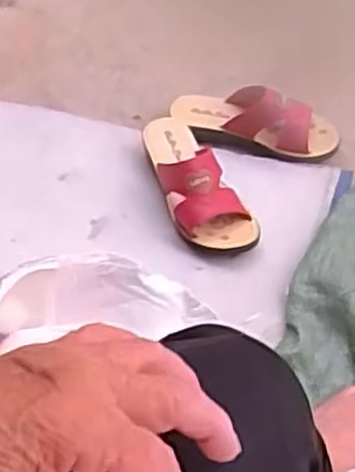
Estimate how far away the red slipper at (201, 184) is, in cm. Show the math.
Edges: (151, 120), (234, 253)
True size parallel to the image plane ≈ 19.6 cm
Size in the image = √((234 − 151)² + (253 − 120)²) = 157 px
Focal length ≈ 760 px
Depth = focal length × true size / size in the image = 760 × 19.6 / 157 = 94.9 cm
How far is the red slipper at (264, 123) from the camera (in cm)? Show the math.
Edges: (169, 106), (339, 144)
True size parallel to the image plane ≈ 23.6 cm
Size in the image = √((339 − 169)² + (144 − 106)²) = 174 px
Depth = focal length × true size / size in the image = 760 × 23.6 / 174 = 103.1 cm
